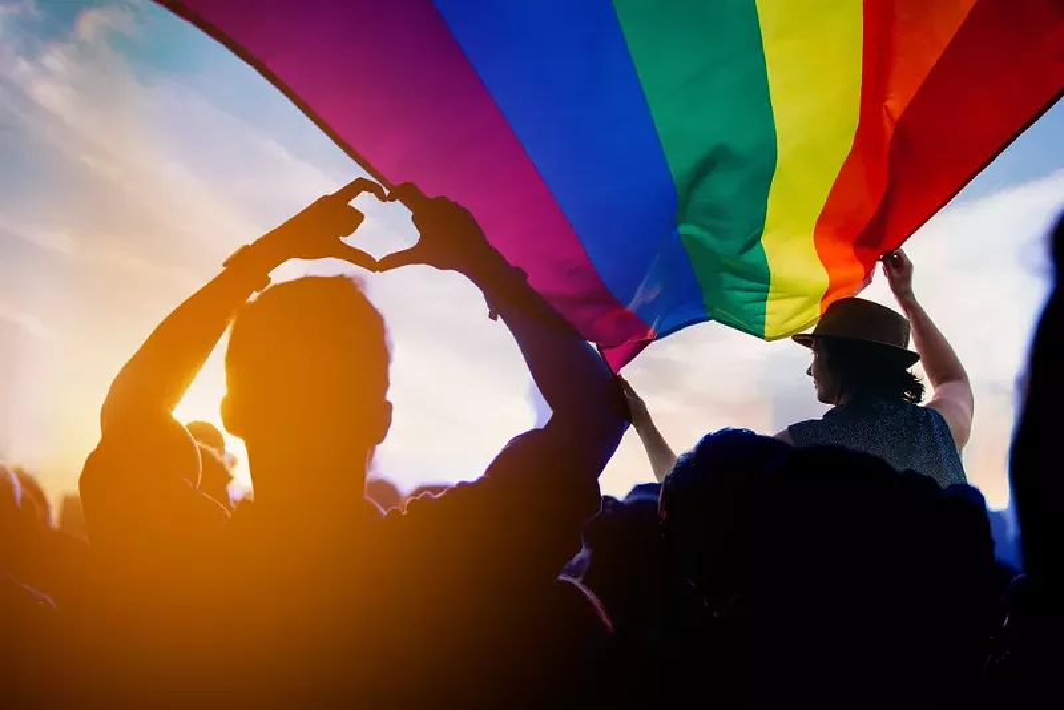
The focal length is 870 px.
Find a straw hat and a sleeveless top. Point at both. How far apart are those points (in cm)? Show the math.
Straw hat: pixel (863, 327), depth ≈ 223.0 cm
Sleeveless top: pixel (889, 436), depth ≈ 199.0 cm
Gap across the image ≈ 26.0 cm
Depth gap = 223.0 - 199.0 = 24.0 cm
Total distance = √(gap across the image² + depth gap²) = √(26.0² + 24.0²) = 35.4 cm
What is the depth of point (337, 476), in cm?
110.6
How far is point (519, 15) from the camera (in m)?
1.696
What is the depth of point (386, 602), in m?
1.031
